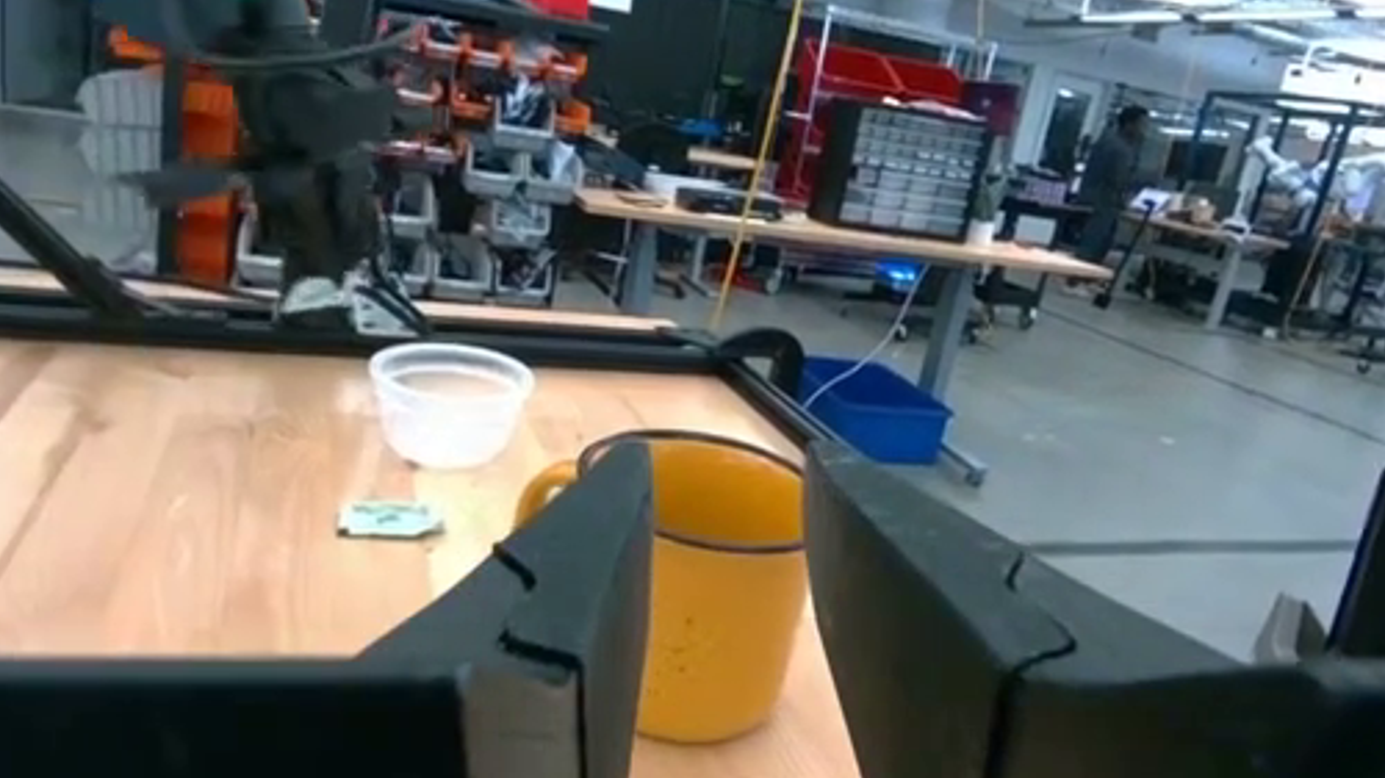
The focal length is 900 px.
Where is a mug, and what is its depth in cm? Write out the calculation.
Pixel: (727, 494)
Edges: (660, 433), (660, 737)
Size in pixels = 737 − 433 = 304 px
Real size ≈ 13.2 cm
Depth = focal length × real size ÷ size in pixels = 900 × 13.2 ÷ 304 = 39.1 cm
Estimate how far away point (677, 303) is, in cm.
421.3
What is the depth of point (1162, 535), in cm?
281.3
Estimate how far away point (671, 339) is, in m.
0.86
